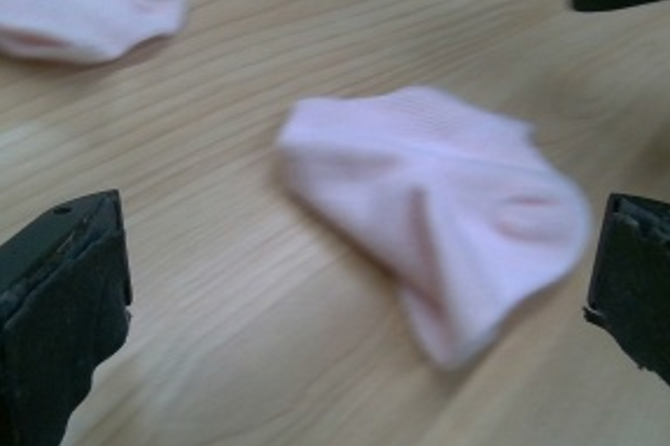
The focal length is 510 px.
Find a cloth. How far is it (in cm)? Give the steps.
Location: (416, 169)
Endpoints: (361, 99), (527, 298)
Apparent size = √((527 − 361)² + (298 − 99)²) = 259 px
Real size ≈ 8.6 cm
Distance = focal length × real size / apparent size = 510 × 8.6 / 259 = 16.9 cm
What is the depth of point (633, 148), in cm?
21.9
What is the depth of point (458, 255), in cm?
14.6
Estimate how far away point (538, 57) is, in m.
0.24
